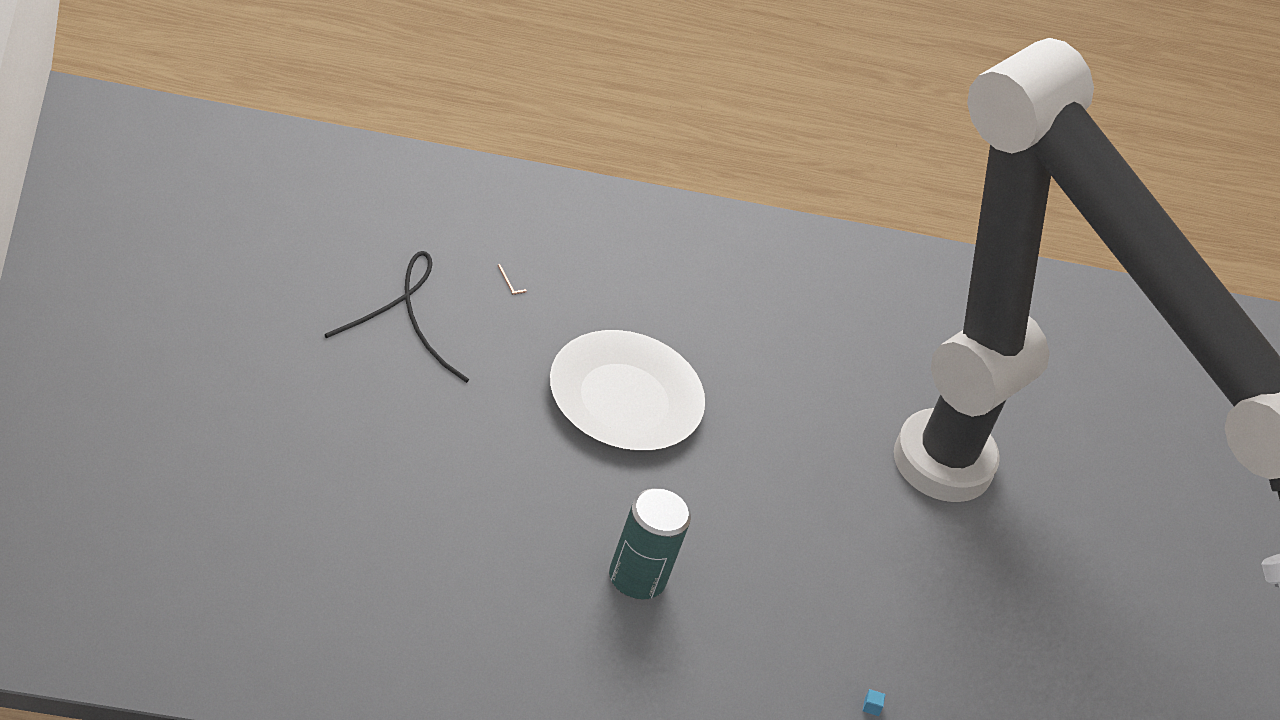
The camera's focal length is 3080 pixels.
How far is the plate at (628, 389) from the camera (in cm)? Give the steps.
Physical span: about 18.5 cm
Opposite edges: (554, 360), (700, 419)
Span in the image = sqrt((700 - 554)^2 + (419 - 360)^2) = 157 px
Distance = focal length * physical span / span in the image = 3080 * 18.5 / 157 = 362.9 cm
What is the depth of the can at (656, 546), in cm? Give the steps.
Physical span: about 6.4 cm
Opposite edges: (622, 533), (677, 554)
Span in the image = sqrt((677 - 622)^2 + (554 - 533)^2) = 59 px
Distance = focal length * physical span / span in the image = 3080 * 6.4 / 59 = 334.1 cm
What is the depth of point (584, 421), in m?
3.555
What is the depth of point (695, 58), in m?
5.302
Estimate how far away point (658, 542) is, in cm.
333.5
